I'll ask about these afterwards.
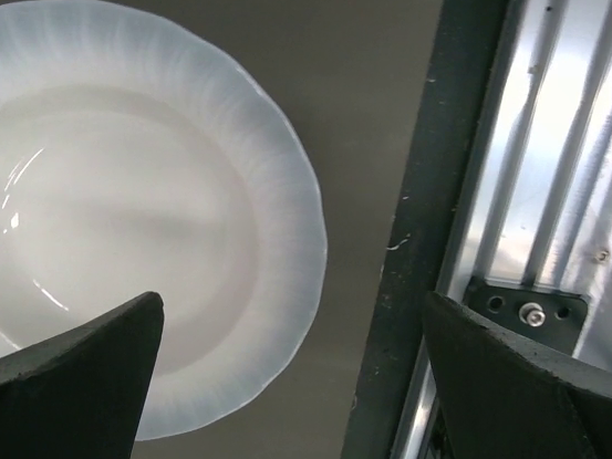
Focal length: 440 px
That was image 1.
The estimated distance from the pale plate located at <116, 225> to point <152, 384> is 3 inches.
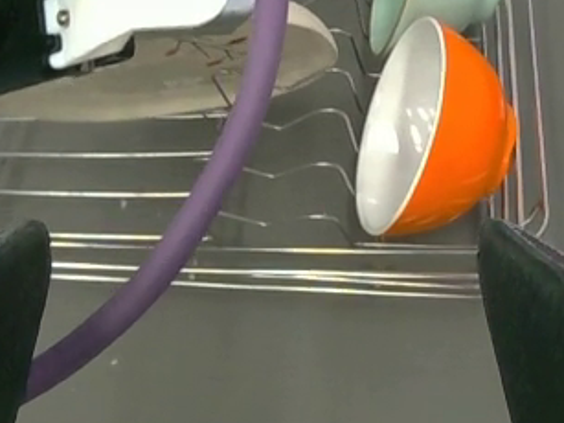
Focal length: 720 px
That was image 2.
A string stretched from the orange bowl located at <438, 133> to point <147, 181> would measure 9 inches.
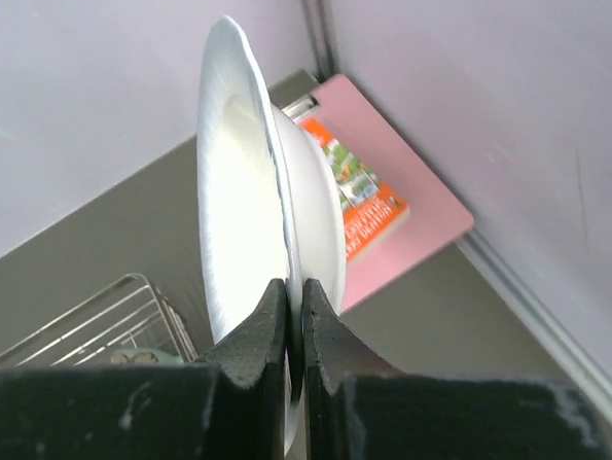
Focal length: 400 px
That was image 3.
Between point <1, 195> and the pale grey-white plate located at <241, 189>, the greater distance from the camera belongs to point <1, 195>.
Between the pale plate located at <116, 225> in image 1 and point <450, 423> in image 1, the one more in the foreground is point <450, 423> in image 1.
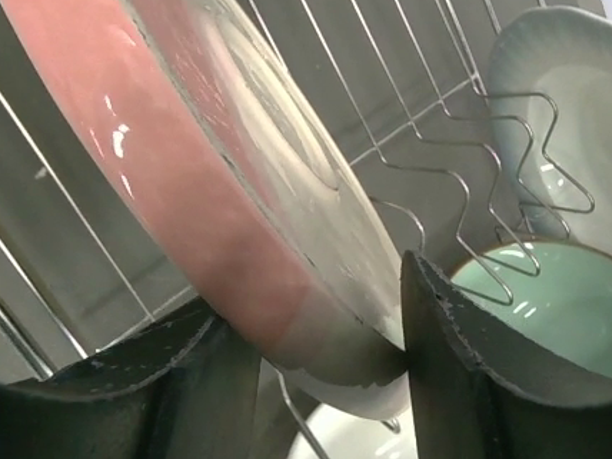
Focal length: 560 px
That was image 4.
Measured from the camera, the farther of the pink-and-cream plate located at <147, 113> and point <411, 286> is point <411, 286>.
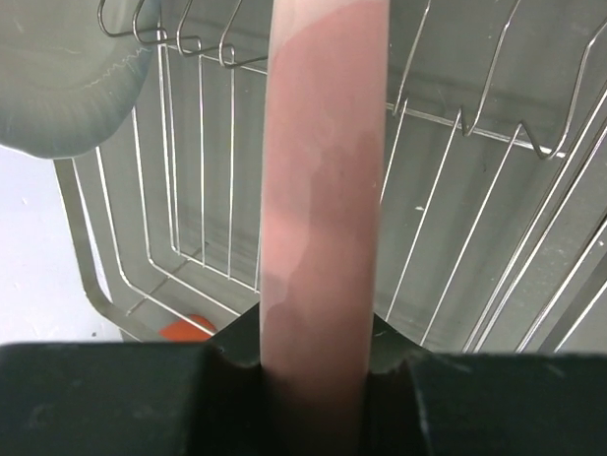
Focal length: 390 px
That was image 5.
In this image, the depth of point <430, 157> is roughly 10 inches.
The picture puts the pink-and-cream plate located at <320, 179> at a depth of 2 inches.
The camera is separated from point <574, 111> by 8 inches.
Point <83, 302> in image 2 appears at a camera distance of 18 inches.
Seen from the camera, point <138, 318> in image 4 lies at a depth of 11 inches.
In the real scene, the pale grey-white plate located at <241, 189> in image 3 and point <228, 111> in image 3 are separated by 2 inches, point to point.
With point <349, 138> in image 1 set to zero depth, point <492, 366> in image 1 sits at -5 inches.
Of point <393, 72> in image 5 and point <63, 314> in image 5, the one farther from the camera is point <63, 314> in image 5.
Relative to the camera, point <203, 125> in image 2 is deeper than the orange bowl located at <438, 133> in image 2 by 7 inches.
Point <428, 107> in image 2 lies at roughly 16 inches from the camera.
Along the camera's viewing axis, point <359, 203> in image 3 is 20 inches out.
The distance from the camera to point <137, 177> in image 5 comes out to 16 inches.
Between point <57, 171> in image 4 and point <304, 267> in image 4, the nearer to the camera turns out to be point <304, 267> in image 4.
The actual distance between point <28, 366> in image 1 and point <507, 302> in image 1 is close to 9 inches.
